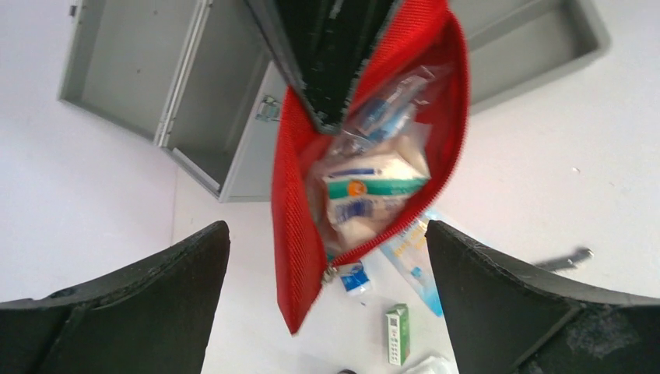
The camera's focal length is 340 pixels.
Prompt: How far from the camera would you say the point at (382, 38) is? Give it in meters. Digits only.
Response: 0.136

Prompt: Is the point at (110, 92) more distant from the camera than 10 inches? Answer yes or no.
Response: Yes.

